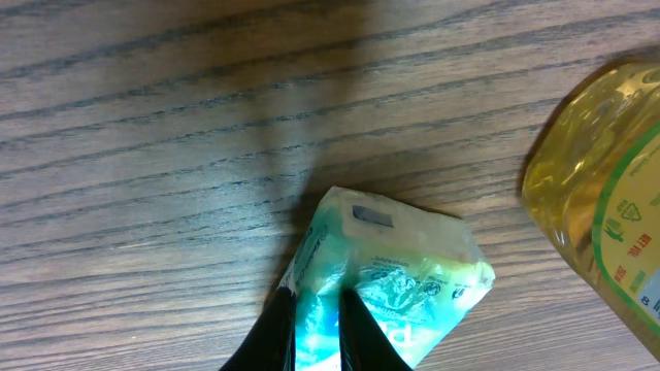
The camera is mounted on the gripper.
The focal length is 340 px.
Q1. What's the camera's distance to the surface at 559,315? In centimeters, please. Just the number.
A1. 16.6

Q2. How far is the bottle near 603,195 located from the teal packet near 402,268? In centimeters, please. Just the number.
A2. 5.3

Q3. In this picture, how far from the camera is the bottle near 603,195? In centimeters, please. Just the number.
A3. 8.3

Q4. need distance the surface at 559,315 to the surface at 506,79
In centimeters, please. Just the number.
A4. 14.0

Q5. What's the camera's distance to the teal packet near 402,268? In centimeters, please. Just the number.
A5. 8.8

